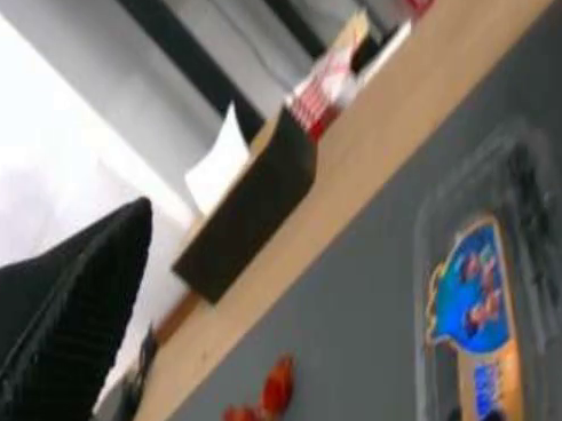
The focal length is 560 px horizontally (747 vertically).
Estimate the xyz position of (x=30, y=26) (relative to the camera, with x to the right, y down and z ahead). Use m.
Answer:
(-0.362, -0.200, 0.827)

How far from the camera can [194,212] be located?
0.898m

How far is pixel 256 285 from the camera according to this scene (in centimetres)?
73.2

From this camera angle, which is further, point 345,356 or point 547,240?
point 345,356

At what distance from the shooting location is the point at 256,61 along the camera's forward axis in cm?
119.2

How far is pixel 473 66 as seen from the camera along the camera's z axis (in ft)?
1.740

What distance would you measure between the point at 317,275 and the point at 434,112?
0.579 feet

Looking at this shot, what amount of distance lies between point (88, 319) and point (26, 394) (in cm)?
1.9

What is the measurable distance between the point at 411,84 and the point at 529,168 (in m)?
0.275

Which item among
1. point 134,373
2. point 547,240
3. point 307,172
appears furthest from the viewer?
point 134,373

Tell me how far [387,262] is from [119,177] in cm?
51.1

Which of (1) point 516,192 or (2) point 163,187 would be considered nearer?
(1) point 516,192

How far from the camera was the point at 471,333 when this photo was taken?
30.4 centimetres

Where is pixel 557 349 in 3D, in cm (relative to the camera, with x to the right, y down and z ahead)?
(15.1, 5.7, 28.8)

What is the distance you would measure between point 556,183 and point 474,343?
114 millimetres

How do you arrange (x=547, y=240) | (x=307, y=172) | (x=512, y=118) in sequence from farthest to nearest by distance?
(x=307, y=172)
(x=512, y=118)
(x=547, y=240)

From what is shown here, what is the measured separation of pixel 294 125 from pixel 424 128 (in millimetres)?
254

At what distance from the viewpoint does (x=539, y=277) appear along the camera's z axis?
32.4 centimetres

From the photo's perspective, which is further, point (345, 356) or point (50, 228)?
point (50, 228)

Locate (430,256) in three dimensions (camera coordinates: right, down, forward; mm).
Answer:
(115, 27, 417)

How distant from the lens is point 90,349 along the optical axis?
0.097 m

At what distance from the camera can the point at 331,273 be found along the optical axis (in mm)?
562

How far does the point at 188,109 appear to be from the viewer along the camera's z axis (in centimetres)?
98.8
